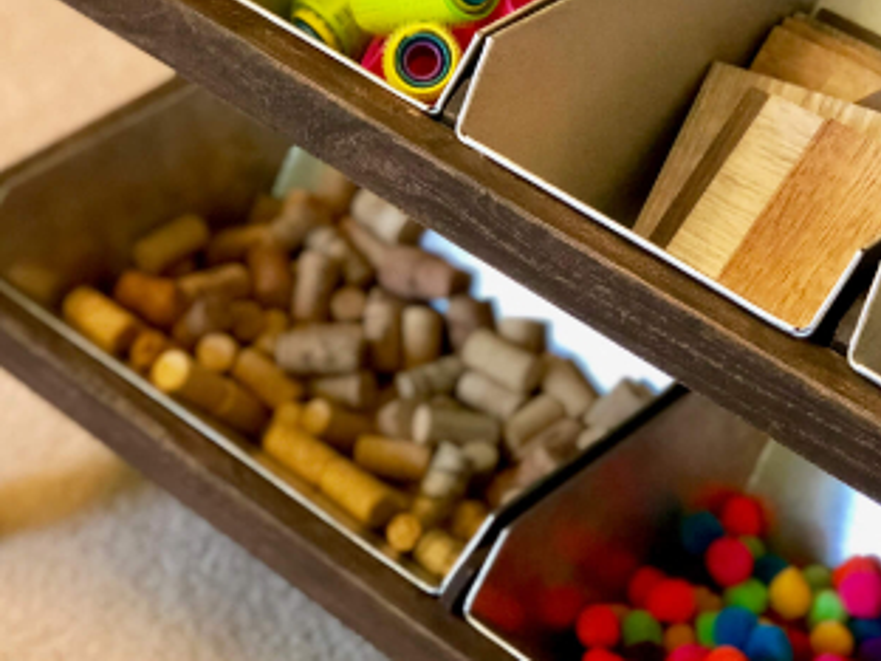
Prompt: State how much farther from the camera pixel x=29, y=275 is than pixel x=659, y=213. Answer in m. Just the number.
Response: 0.156

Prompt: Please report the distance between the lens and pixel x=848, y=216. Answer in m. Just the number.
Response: 0.686

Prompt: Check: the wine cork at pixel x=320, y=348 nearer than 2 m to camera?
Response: Yep

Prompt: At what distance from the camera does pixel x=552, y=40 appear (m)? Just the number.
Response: 0.672

